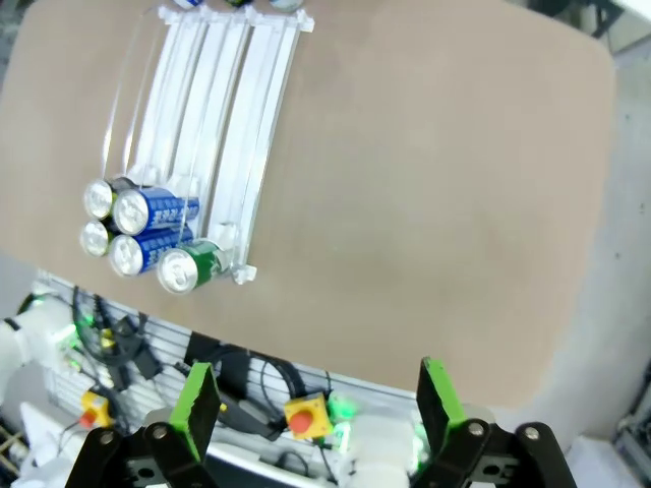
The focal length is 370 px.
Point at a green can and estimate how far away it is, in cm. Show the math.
Location: (188, 264)
Edge pixels: (182, 245), (202, 284)
Size in the image = √((202 - 182)² + (284 - 245)²) = 44 px
Physical size ≈ 4.8 cm
Depth = focal length × physical size / size in the image = 370 × 4.8 / 44 = 40.4 cm
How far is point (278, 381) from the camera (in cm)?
71.1
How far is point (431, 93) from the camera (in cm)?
44.1
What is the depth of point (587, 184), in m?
0.431
